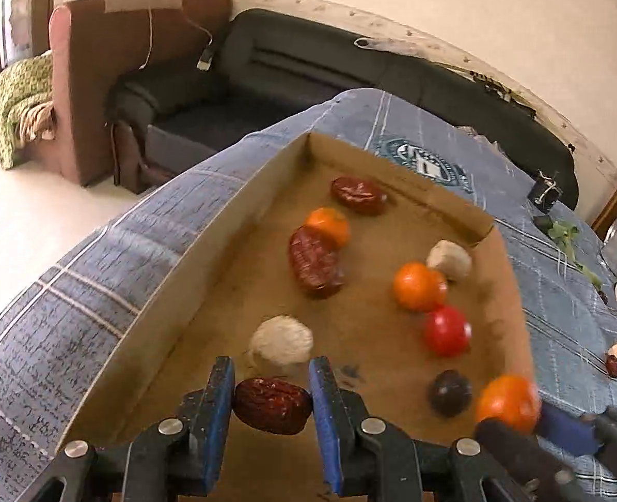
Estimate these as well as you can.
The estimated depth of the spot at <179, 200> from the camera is 21 centimeters.
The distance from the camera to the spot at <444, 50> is 120 centimeters.
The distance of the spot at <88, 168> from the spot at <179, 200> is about 139 centimeters.
